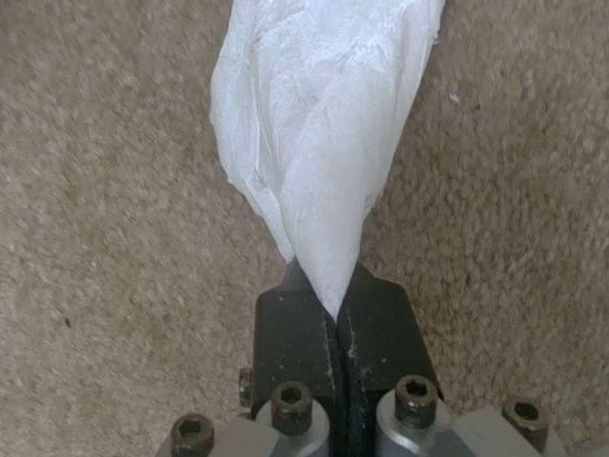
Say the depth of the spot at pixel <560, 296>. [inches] 5.9 inches
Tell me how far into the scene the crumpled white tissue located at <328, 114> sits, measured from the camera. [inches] 4.9 inches
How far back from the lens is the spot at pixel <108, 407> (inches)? 5.8 inches
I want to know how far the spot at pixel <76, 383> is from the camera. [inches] 5.7 inches
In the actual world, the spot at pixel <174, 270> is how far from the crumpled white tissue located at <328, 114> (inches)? 2.3 inches
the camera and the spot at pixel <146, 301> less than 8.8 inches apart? yes
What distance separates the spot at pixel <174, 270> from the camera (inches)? 5.8 inches
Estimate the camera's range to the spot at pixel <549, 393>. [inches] 5.9 inches
